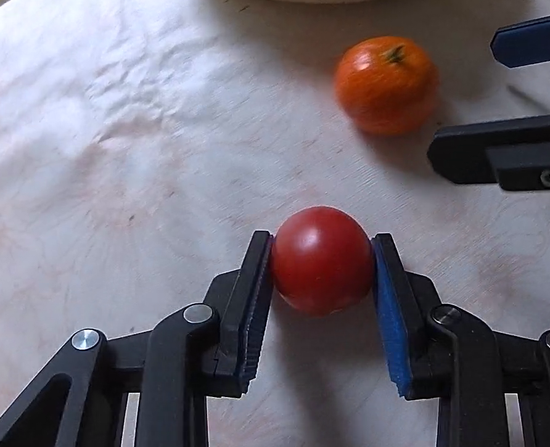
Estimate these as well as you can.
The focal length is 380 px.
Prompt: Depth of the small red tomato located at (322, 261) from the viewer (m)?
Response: 0.101 meters.

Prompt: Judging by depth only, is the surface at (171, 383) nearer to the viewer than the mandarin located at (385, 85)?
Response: Yes.

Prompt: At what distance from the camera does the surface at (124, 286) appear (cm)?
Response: 13.2 centimeters.

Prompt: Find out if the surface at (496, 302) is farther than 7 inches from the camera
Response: No.

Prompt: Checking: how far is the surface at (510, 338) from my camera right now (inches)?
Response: 2.8 inches.

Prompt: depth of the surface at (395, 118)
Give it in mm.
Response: 120 millimeters.

